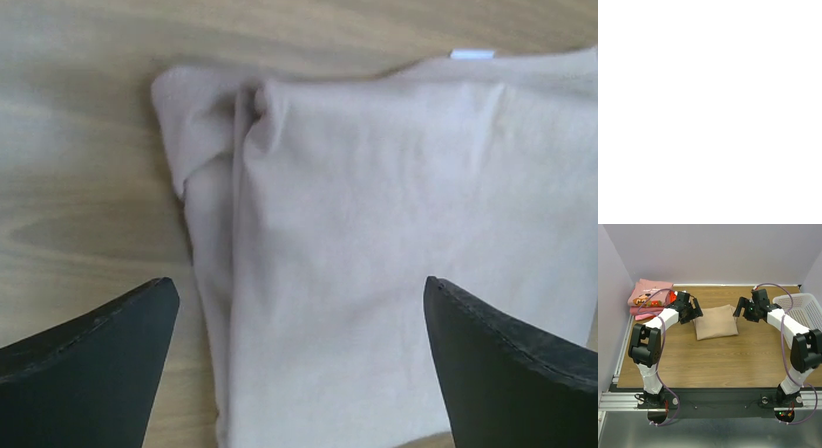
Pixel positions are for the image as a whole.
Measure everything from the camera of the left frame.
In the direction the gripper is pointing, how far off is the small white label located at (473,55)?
I'd say 15.0 cm.
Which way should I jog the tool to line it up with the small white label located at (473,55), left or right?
Confirmed: right.
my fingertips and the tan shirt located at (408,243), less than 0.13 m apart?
Yes.
